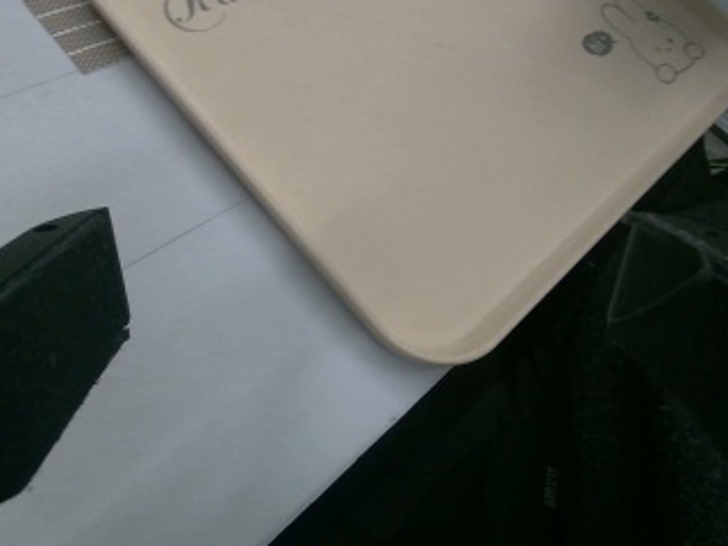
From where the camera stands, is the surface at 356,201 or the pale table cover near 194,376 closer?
pale table cover near 194,376
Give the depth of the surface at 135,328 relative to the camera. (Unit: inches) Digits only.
6.6
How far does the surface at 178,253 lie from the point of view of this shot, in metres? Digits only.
0.185
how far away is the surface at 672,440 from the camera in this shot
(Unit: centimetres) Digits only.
21.5
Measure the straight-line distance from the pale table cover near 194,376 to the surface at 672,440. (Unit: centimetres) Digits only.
19.8
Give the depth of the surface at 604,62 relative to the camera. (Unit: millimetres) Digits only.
321
